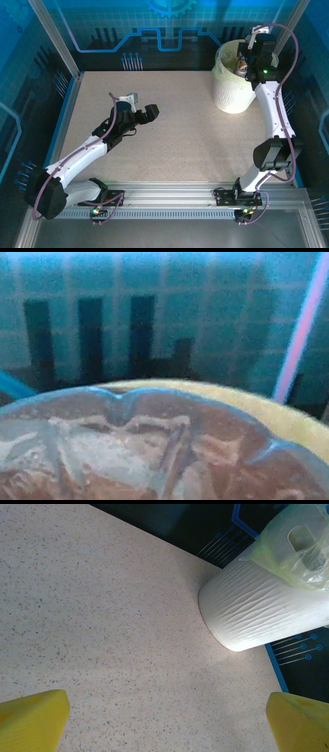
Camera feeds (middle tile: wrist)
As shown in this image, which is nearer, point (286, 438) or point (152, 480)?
point (152, 480)

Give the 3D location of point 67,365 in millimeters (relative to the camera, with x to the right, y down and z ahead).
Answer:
(-86, -9, 399)

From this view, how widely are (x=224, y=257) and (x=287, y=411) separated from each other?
0.476 ft

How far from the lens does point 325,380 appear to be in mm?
474

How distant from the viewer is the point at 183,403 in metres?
0.083

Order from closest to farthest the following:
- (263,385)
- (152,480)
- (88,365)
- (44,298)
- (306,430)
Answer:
1. (152,480)
2. (306,430)
3. (44,298)
4. (88,365)
5. (263,385)

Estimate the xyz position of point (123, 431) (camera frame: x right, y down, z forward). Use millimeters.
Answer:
(-7, 10, 78)

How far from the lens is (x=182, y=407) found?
8.3cm

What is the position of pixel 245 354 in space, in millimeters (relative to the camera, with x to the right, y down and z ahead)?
(75, -19, 432)

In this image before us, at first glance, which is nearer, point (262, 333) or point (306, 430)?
point (306, 430)

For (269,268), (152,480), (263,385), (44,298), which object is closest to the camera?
(152,480)

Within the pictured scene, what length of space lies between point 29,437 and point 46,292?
292mm

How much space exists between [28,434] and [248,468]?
38 millimetres

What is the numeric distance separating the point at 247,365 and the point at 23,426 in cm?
37.8

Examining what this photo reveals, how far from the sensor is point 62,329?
1.227 feet

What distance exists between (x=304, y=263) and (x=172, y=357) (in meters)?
0.135

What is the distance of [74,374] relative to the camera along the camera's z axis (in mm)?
407

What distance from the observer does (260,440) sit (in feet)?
0.262

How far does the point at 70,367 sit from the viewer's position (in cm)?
40.2

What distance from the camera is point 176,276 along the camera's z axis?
1.196 ft

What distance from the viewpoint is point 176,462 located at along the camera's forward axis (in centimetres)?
7.5

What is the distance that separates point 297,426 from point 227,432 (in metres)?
0.208

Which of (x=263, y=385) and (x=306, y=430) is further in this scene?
(x=263, y=385)
